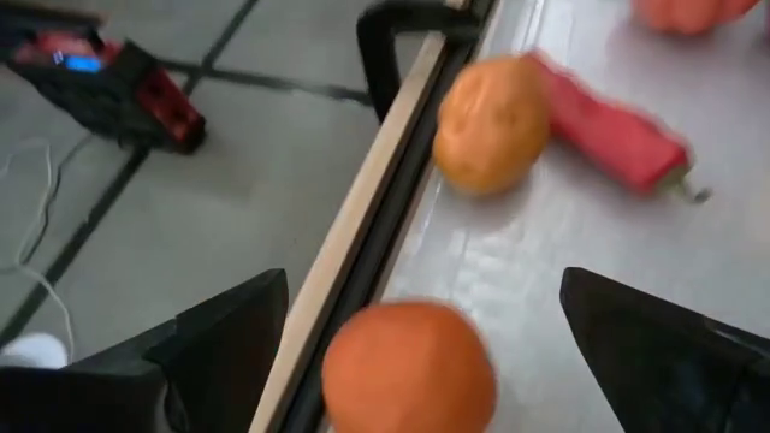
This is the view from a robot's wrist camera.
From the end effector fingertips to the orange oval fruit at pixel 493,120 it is 13.6 cm.
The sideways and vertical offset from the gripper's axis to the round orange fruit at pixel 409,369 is 0.2 cm left and 5.1 cm down.
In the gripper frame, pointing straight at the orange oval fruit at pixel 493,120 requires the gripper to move up.
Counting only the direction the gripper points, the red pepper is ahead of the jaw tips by 13.3 cm.
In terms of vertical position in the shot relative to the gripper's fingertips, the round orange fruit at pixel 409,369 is further down.
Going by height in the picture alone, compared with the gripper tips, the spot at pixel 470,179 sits higher.
